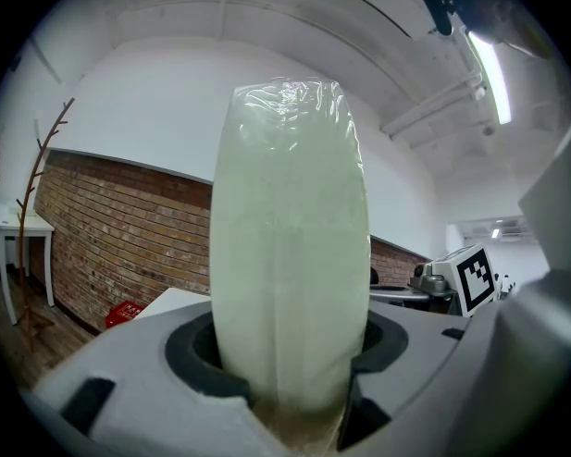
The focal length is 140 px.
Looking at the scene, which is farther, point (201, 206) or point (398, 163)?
point (398, 163)

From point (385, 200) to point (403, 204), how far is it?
0.42 meters

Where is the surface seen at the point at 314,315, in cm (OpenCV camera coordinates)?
(1.5, 4.8, 6.8)

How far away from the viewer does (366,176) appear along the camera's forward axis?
1107 mm

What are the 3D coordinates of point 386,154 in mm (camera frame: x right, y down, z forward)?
(1150, -852, 1272)

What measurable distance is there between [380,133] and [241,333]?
2.08 meters

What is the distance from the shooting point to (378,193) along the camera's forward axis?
114.7 centimetres

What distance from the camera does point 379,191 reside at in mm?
1161

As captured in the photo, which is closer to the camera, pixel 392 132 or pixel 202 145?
pixel 202 145

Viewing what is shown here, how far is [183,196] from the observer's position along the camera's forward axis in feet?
2.49

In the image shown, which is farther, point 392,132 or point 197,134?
point 392,132

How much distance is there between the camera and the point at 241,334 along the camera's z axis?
0.06 m

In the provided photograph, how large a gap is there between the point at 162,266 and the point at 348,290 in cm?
103.2

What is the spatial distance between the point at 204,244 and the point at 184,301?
0.35 metres

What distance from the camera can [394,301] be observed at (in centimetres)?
11.6

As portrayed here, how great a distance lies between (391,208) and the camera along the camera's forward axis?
1.22 metres

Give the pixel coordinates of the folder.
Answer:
(289, 240)

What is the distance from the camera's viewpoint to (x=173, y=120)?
608mm
